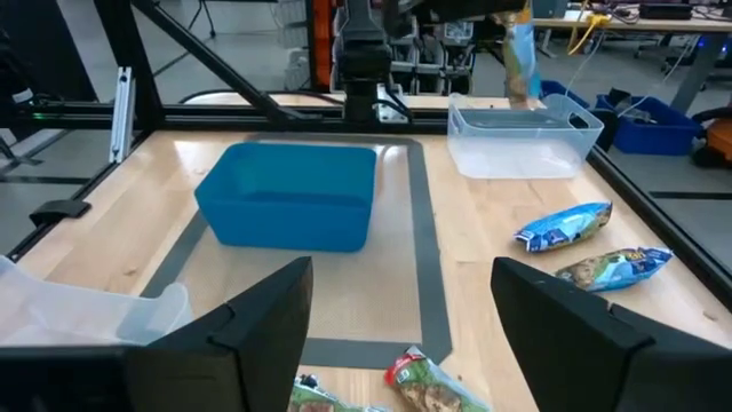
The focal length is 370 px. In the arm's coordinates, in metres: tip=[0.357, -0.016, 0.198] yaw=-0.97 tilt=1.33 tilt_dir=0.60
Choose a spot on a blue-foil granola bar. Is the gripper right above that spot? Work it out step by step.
Blue-foil granola bar: at (520, 57)
Spot straight below the gripper: below the picture
Error right in the picture ≈ 0.149 m
Error up in the picture ≈ 0.332 m
Picture right, in the arm's axes = (cos(yaw), sin(yaw)) = (cos(-0.97), sin(-0.97)) = (0.565, -0.825)
Picture up, in the arm's axes = (-sin(yaw), cos(yaw)) = (0.825, 0.565)
Move = error right × picture right + error up × picture up = 0.149 × (0.565, -0.825) + 0.332 × (0.825, 0.565) = (0.358, 0.065) m
New position = tip + move = (0.357, -0.016) + (0.358, 0.065) = (0.715, 0.049) m
Distance to move = √(0.358² + 0.065²) = 0.364 m
Lined up (within 0.02 m)? 0.364 ≥ 0.02, so no
